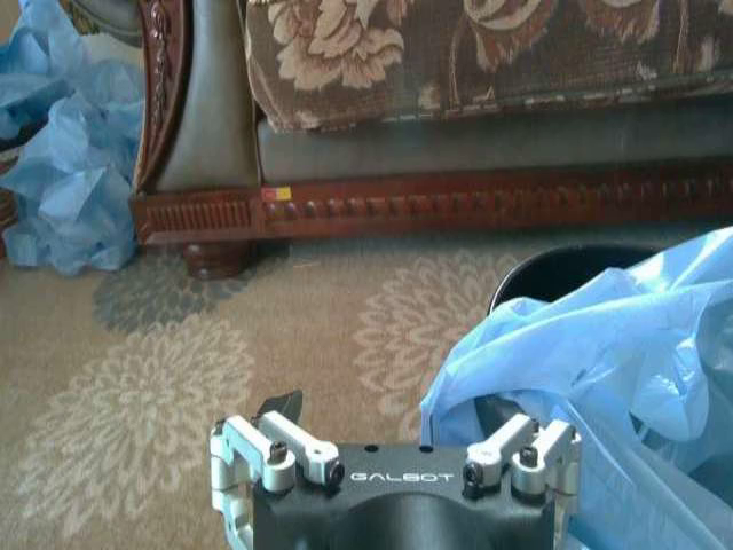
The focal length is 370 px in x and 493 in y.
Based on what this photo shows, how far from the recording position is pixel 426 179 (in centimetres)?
70.1

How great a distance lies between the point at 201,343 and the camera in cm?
66.7

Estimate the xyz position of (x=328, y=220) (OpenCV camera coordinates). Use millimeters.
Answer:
(-85, -85, 727)

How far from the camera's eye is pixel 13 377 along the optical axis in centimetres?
63.1

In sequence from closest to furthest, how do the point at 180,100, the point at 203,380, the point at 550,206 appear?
1. the point at 203,380
2. the point at 180,100
3. the point at 550,206

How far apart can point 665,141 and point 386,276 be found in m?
0.54

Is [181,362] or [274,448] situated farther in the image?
[181,362]

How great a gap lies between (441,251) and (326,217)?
0.883 ft

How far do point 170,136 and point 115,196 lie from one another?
0.895 ft

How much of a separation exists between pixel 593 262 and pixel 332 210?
0.49 meters

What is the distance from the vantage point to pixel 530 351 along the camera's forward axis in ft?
0.57

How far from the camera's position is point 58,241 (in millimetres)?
814

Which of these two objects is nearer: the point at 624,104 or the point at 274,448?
the point at 274,448

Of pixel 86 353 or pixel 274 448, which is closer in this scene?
pixel 274 448

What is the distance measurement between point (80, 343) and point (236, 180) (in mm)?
365

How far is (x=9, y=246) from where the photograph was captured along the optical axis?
0.89m

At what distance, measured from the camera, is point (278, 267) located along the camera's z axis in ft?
2.74

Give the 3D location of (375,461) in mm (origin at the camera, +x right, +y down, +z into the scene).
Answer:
(1, 46, 127)

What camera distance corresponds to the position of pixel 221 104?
64.8 centimetres

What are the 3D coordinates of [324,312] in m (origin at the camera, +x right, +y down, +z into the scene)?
(-0.090, 0.047, 0.711)

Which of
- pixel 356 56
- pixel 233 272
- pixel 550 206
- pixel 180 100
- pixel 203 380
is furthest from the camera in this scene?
pixel 233 272

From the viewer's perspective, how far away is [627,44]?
20.78 inches

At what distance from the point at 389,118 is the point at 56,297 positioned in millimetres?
775
